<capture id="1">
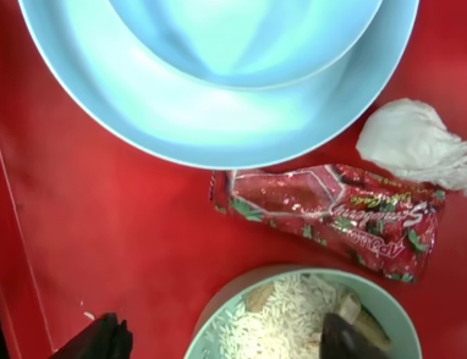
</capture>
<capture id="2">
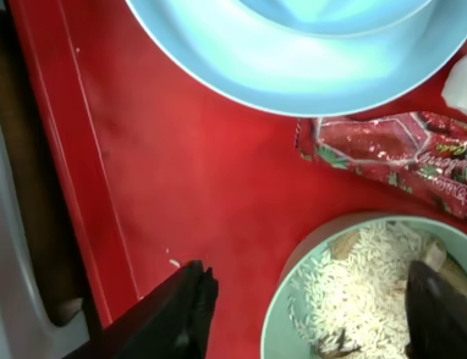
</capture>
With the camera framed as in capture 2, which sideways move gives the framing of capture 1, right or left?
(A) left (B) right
B
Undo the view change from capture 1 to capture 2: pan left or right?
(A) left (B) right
B
